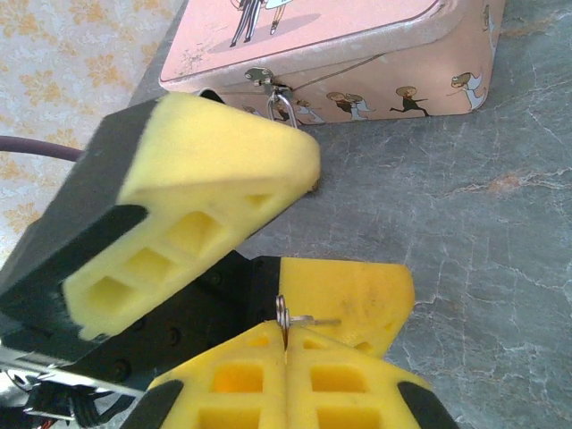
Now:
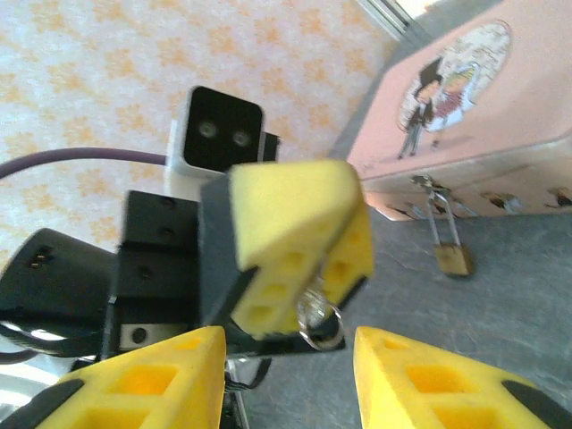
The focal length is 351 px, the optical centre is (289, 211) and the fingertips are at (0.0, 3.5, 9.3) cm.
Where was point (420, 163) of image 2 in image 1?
[257, 51]
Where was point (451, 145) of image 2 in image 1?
[293, 26]
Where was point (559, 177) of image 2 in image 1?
[408, 73]
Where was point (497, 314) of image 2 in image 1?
[340, 232]
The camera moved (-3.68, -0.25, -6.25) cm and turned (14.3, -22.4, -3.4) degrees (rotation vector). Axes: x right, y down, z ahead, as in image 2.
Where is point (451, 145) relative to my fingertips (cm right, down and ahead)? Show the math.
Same point in image 1: (293, 26)
Lens distortion: small
With the camera's turn undone = (293, 26) rotated by (-14.3, 22.4, 3.4) degrees = (440, 121)
Shift in y = 121 − 145 = -24 px
Pixels from centre = 121 − 211 = -90 px
Depth = (focal length × move down − pixels from centre × move ahead) / shift = (351 × (-0.25) − (-90) × (-6.25)) / (-24) = (-87.75 − 562.5) / (-24) = -650.25 / (-24) = 27.1 cm
Right of the camera = (x − centre x) × depth / focal length = (451 − 289) × 27.1 / 351 = 12.5 cm
Down from the camera = (y − centre y) × depth / focal length = (145 − 211) × 27.1 / 351 = -5.1 cm
From the fingertips = (right, down, depth) − fingertips = (12.5, -5.1, 27.1) − (0.0, 3.5, 9.3) = (12.5, -8.6, 17.8) cm
Between the fingers? no
